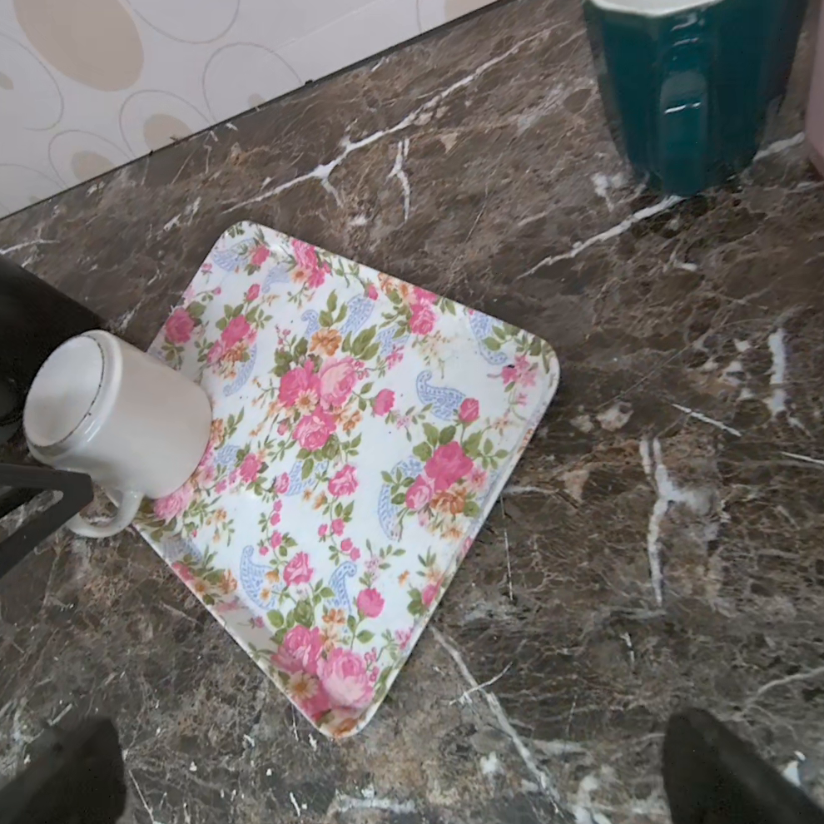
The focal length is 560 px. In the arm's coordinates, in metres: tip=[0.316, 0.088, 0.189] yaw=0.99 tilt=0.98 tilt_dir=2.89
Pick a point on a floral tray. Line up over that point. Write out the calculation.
Floral tray: pixel (377, 395)
Going straight down, the gripper lands at: (571, 716)
Offset right in the image ≈ -0.091 m
Offset up in the image ≈ 0.162 m
Image right, in the arm's axes = (cos(yaw), sin(yaw)) = (cos(0.99), sin(0.99)) = (0.549, 0.836)
Image up, in the arm's axes = (-sin(yaw), cos(yaw)) = (-0.836, 0.549)
Move = offset right × image right + offset up × image up = -0.091 × (0.549, 0.836) + 0.162 × (-0.836, 0.549) = (-0.185, 0.013) m
Goal = tip + move = (0.316, 0.088) + (-0.185, 0.013) = (0.131, 0.101) m
Distance to move = √((-0.185)² + 0.013²) = 0.185 m
Lined up before the move (within 0.02 m)? 0.185 ≥ 0.02, so no
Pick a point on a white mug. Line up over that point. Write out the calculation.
White mug: pixel (116, 416)
Going straight down, the gripper lands at: (571, 716)
Offset right in the image ≈ -0.225 m
Offset up in the image ≈ 0.148 m
Image right, in the arm's axes = (cos(yaw), sin(yaw)) = (cos(0.99), sin(0.99)) = (0.549, 0.836)
Image up, in the arm's axes = (-sin(yaw), cos(yaw)) = (-0.836, 0.549)
Move = offset right × image right + offset up × image up = -0.225 × (0.549, 0.836) + 0.148 × (-0.836, 0.549) = (-0.247, -0.107) m
Goal = tip + move = (0.316, 0.088) + (-0.247, -0.107) = (0.069, -0.019) m
Distance to move = √((-0.247)² + (-0.107)²) = 0.269 m
Lined up before the move (within 0.02 m)? 0.269 ≥ 0.02, so no
